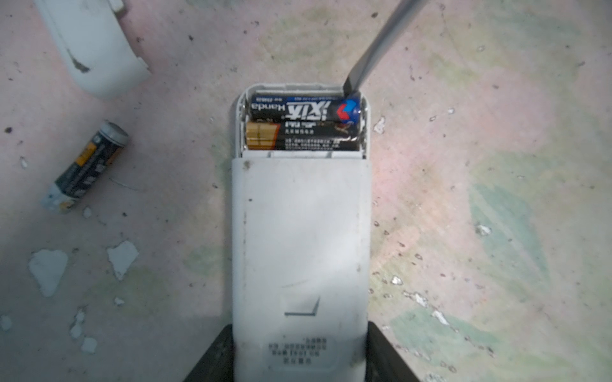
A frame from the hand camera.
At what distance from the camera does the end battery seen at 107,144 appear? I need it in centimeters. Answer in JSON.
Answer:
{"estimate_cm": 9}
